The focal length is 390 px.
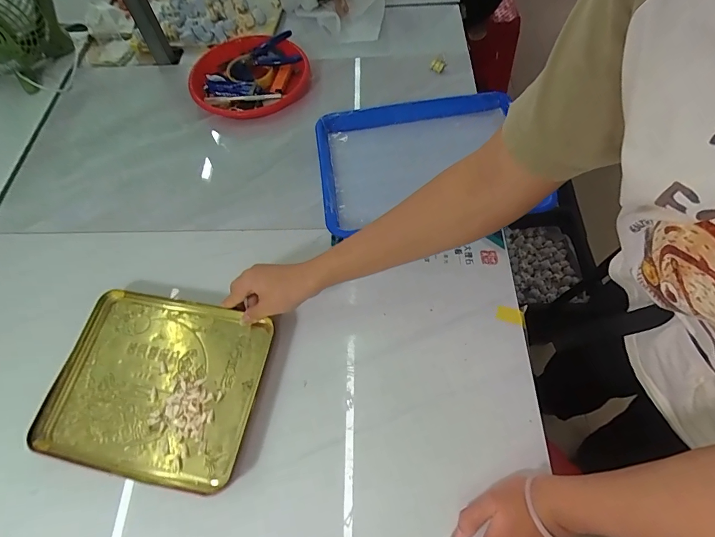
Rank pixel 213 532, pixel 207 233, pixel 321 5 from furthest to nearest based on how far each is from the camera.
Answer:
pixel 321 5, pixel 207 233, pixel 213 532

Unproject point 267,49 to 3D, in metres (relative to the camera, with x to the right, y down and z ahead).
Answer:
(-0.170, -0.414, 0.729)

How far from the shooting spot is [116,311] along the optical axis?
50.3cm

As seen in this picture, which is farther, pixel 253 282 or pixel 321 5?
pixel 321 5

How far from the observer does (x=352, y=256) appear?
1.344ft

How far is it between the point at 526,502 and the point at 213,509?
319 millimetres

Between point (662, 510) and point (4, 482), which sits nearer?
point (662, 510)

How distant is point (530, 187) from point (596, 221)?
0.62 metres

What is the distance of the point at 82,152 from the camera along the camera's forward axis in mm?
651

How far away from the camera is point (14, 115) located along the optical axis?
2.379 feet

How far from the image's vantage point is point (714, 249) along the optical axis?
216mm

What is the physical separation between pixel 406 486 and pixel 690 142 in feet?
1.26

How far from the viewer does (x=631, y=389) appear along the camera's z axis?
2.204ft

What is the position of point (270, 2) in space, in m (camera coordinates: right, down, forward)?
(-0.185, -0.561, 0.817)

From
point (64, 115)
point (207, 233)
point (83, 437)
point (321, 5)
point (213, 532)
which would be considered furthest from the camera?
point (321, 5)

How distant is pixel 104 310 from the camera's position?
0.50m

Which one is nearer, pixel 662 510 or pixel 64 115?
pixel 662 510

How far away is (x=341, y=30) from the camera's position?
76.5 centimetres

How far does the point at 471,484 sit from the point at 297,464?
0.19 m

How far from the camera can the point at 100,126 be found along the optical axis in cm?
65.8

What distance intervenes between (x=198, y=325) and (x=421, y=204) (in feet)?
1.04

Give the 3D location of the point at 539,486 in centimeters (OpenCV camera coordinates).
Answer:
(17.6, 21.1, 37.7)
